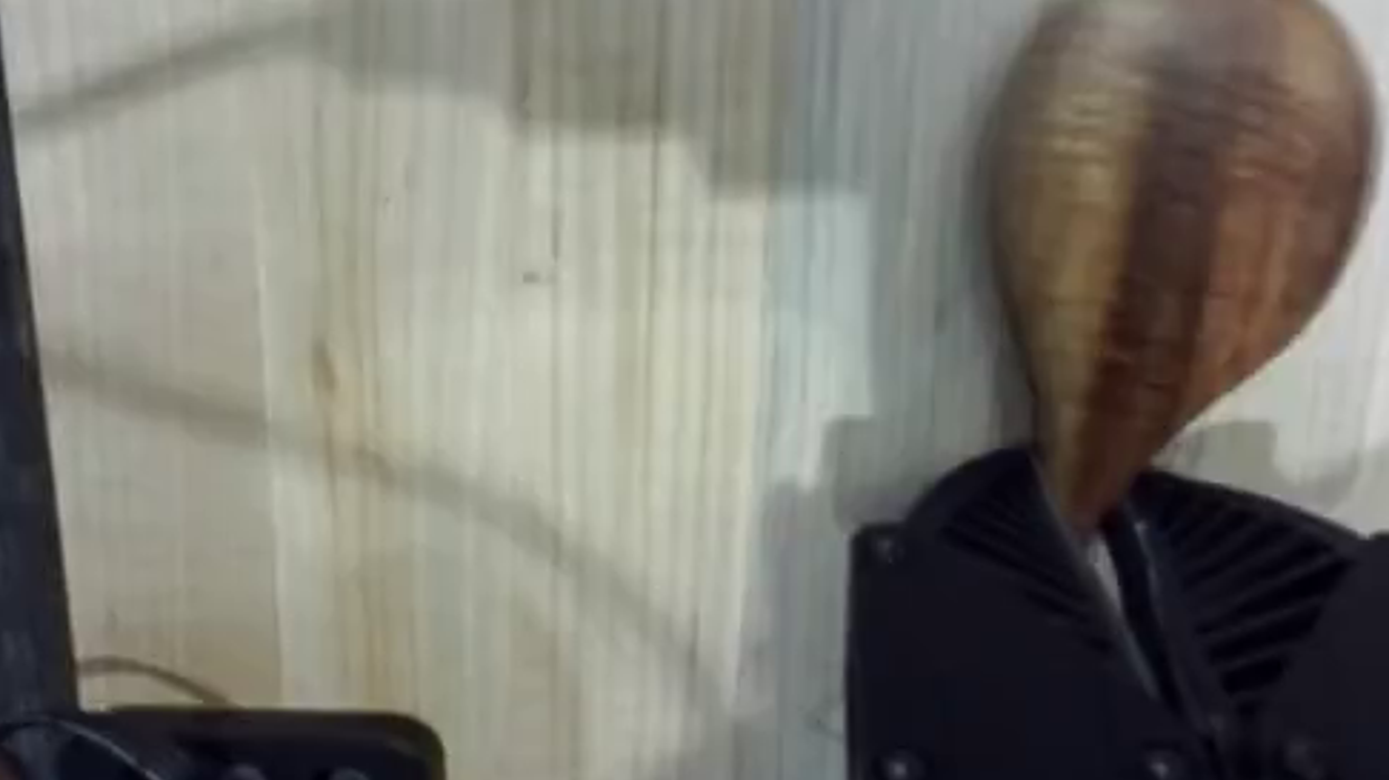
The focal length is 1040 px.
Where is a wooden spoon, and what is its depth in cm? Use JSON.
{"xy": [1181, 155], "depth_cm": 16.8}
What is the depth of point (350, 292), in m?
0.188
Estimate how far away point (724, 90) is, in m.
0.185
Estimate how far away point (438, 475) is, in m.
0.196
